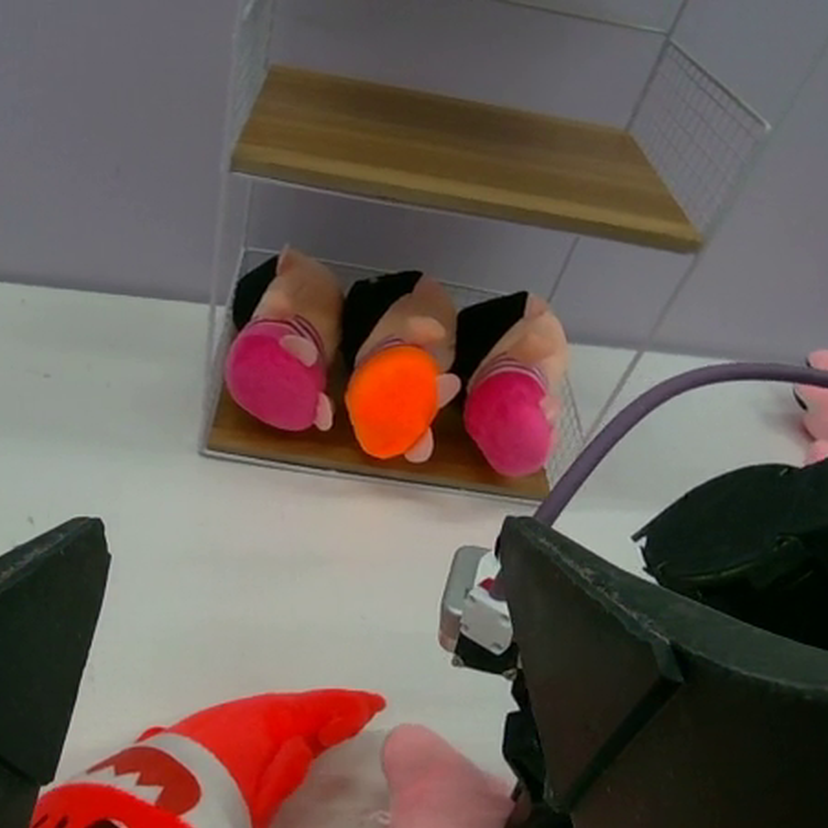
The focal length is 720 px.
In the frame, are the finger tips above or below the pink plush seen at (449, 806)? above
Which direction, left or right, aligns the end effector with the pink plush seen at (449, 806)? right
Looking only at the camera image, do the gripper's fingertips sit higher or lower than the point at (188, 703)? higher
